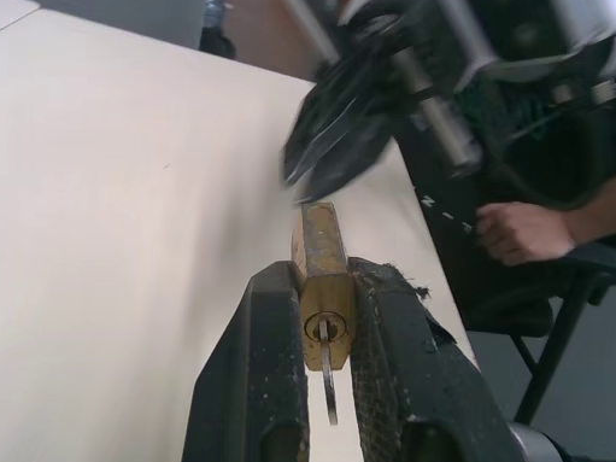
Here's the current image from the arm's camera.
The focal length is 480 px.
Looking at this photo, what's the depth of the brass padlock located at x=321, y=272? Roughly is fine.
Close to 9cm.

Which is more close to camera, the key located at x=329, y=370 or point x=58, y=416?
Closer: the key located at x=329, y=370

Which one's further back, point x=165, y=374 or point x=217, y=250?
Point x=217, y=250, it's more distant.

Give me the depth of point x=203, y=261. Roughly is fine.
The depth is 26cm.

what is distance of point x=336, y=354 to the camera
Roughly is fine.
It's 9cm away.

